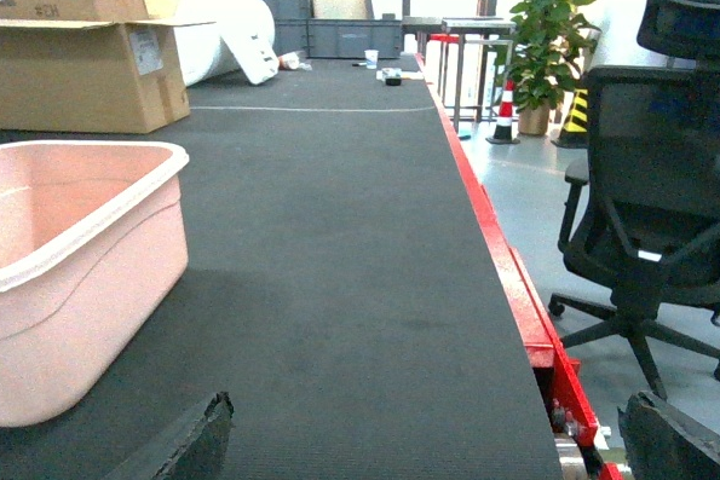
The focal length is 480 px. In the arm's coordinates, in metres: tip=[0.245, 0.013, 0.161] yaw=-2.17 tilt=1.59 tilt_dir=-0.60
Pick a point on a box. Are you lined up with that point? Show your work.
Box: pixel (69, 300)
Going straight down, the gripper lands: below the picture
Error right in the picture: about -0.244 m
Error up in the picture: about 0.231 m
Picture right, in the arm's axes = (cos(yaw), sin(yaw)) = (cos(-2.17), sin(-2.17)) = (-0.564, -0.826)
Picture up, in the arm's axes = (-sin(yaw), cos(yaw)) = (0.826, -0.564)
Move = error right * picture right + error up * picture up = -0.244 * (-0.564, -0.826) + 0.231 * (0.826, -0.564) = (0.328, 0.071) m
Target = tip + move = (0.245, 0.013) + (0.328, 0.071) = (0.573, 0.084) m
Length of the move = sqrt(0.328^2 + 0.071^2) = 0.336 m
Lined up (within 0.02 m)? 0.336 >= 0.02, so no
